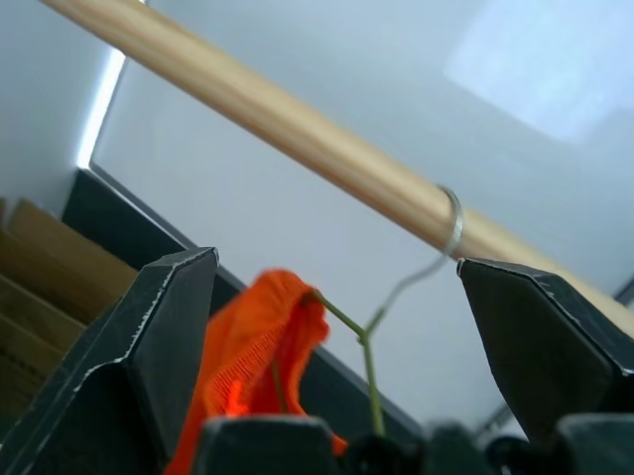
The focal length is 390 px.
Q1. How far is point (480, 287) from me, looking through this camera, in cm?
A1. 10 cm

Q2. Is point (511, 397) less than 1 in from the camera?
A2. nope

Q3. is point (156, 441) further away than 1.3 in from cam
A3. yep

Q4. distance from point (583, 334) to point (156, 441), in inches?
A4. 3 in

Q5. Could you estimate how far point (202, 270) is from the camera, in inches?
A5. 4 in

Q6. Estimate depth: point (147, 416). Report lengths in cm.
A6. 6 cm

